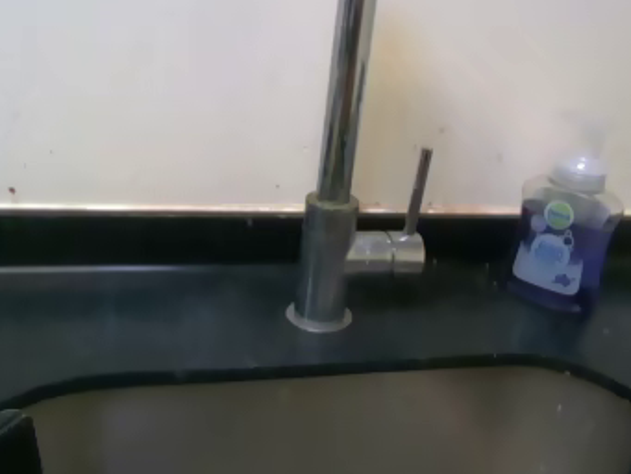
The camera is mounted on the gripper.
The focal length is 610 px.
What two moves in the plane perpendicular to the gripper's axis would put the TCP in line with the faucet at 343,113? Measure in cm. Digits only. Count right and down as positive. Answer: 0.2, 3.4
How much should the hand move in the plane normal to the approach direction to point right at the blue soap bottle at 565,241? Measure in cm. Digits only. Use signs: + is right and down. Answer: 18.4, 15.7
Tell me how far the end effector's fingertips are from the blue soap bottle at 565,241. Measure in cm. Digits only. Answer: 43.9
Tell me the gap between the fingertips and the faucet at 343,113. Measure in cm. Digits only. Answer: 30.7
